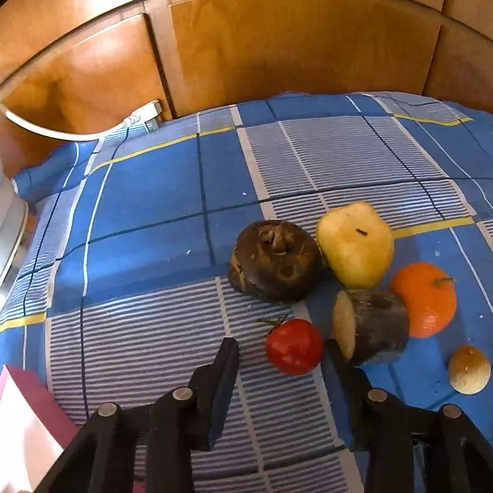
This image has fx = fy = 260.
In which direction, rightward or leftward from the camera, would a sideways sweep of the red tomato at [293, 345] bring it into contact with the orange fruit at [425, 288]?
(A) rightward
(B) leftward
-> (A)
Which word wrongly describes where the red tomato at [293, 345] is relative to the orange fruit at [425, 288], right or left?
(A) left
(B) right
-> (B)
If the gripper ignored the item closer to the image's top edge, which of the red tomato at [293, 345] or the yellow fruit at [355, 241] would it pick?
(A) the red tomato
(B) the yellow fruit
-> (A)
